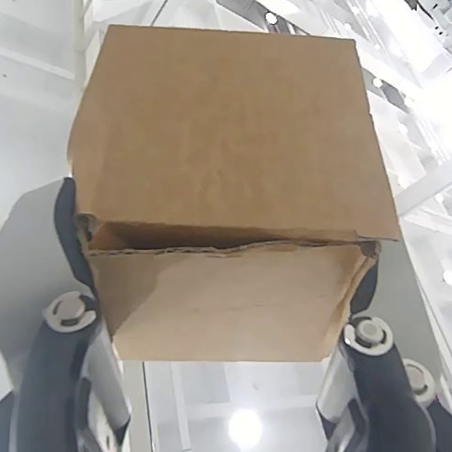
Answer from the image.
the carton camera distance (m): 0.11
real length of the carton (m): 0.10
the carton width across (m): 0.07
